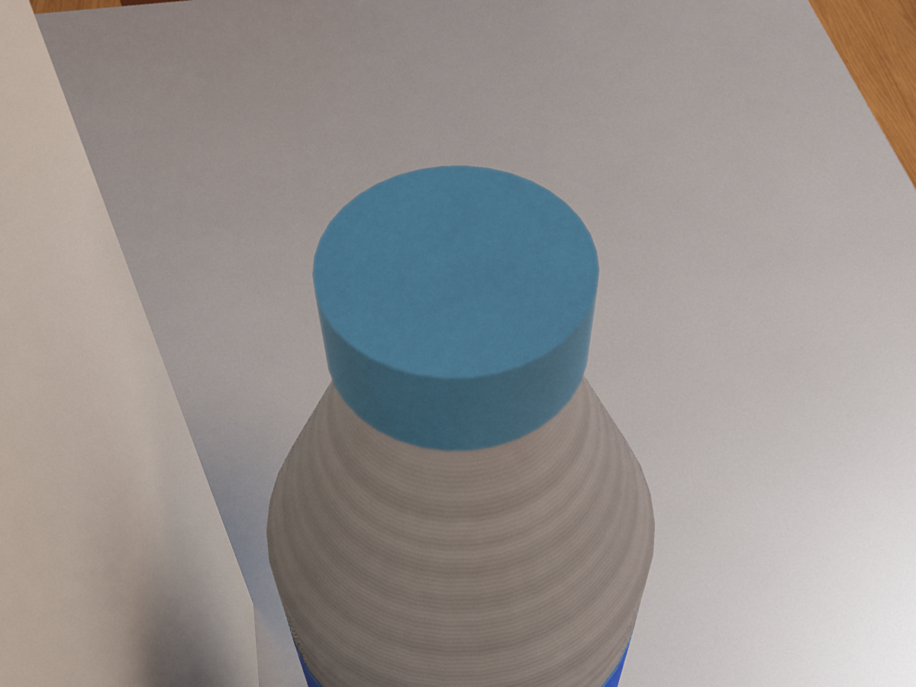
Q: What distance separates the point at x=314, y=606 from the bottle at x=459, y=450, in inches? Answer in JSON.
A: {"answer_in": 1.5}
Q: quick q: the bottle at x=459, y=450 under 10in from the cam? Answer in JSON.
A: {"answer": true}
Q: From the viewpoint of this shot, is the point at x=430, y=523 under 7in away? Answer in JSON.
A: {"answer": true}
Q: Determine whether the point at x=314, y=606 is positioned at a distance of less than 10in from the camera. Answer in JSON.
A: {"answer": true}
